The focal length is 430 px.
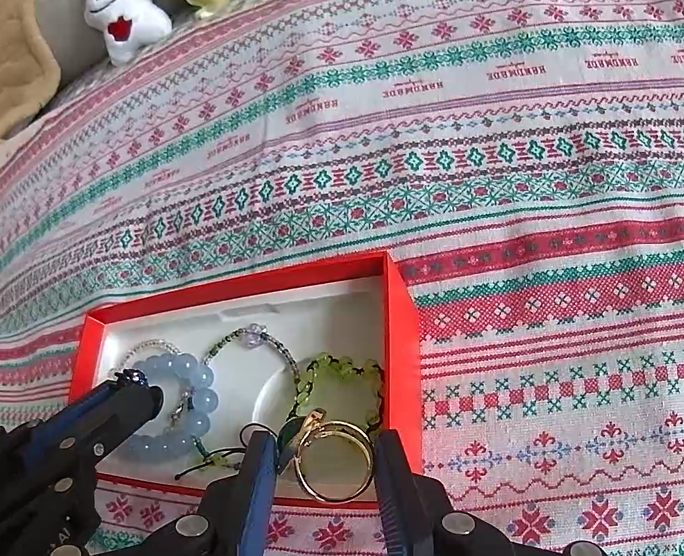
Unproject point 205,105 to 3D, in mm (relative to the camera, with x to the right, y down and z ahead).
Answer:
(-117, -155, 341)

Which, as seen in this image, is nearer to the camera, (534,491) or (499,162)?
(534,491)

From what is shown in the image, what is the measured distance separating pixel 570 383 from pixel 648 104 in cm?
19.5

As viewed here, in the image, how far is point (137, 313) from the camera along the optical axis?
216 millimetres

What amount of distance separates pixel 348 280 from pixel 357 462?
0.074 m

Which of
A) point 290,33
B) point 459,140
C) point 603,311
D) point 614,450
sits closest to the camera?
point 614,450

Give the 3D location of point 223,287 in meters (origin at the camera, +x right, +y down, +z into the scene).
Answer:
(-0.055, 0.004, 0.192)

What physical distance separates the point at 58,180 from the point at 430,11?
42.2 cm

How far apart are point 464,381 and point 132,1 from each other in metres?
0.625

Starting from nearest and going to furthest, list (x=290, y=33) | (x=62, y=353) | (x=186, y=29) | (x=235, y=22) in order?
(x=62, y=353)
(x=290, y=33)
(x=235, y=22)
(x=186, y=29)

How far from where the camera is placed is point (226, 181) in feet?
0.937

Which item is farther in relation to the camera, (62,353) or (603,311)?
(62,353)

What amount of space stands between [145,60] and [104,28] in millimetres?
203

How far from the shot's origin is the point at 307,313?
18.6 cm

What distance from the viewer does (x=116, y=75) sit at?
412 mm

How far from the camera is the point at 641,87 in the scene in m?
0.213

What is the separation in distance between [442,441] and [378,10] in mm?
313

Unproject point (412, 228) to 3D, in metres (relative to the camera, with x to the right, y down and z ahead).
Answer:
(0.037, -0.026, 0.219)

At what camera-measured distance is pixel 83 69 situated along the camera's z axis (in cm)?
59.3

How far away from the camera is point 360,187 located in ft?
0.798

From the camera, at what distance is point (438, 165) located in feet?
0.779

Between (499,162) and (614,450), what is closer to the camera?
(614,450)

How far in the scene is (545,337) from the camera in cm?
17.8
